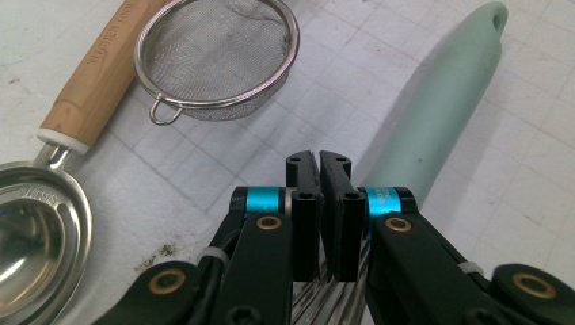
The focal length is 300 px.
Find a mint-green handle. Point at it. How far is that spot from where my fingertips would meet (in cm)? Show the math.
Where the fingertips would meet: pixel (312, 181), depth ≈ 11.4 cm
Mint-green handle: pixel (448, 94), depth ≈ 12.7 cm
Forward = object depth - fingertip depth = 12.7 - 11.4 = 1.3 cm
Right of the fingertips ≈ 6.0 cm
Down from the fingertips ≈ -3.7 cm
Distance = √(forward² + right² + down²) = √(1.3² + 6.0² + (-3.7)²) = 7.2 cm
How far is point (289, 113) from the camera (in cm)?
13.9
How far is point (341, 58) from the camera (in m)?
0.147
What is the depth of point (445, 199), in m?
0.124
